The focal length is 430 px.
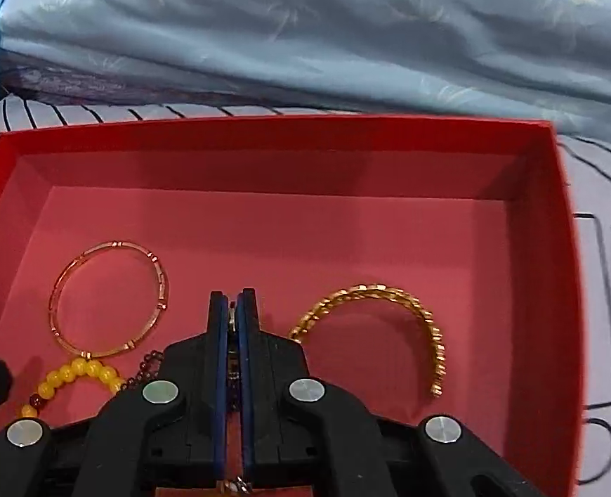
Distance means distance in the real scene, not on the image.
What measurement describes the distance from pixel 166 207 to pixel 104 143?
0.137ft

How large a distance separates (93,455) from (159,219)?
0.142 metres

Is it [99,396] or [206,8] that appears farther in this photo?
[206,8]

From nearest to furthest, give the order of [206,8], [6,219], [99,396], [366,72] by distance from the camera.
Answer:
[99,396] < [6,219] < [206,8] < [366,72]

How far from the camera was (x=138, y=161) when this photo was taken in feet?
0.581

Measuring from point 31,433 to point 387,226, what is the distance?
0.142m

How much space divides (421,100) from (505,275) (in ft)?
0.537

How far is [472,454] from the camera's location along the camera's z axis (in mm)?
68

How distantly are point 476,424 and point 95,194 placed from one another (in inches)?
7.92

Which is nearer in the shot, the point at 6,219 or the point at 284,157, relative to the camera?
the point at 284,157

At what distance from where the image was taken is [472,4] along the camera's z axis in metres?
0.204

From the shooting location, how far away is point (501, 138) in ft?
0.440

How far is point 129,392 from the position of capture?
0.252 ft

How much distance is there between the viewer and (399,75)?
0.876 feet

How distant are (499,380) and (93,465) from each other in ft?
0.431

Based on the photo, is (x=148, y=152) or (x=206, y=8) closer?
(x=148, y=152)

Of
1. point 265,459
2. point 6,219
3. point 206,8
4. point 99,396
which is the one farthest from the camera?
point 206,8

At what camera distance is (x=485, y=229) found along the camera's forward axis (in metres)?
0.163

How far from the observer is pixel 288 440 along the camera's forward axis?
7.6 cm

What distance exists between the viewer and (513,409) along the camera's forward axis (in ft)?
0.436

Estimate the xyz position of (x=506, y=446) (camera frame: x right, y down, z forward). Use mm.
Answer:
(72, 69, 129)

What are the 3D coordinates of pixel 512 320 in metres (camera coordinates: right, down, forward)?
(0.077, 0.028, 0.147)

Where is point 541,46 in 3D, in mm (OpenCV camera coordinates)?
(146, -112, 211)
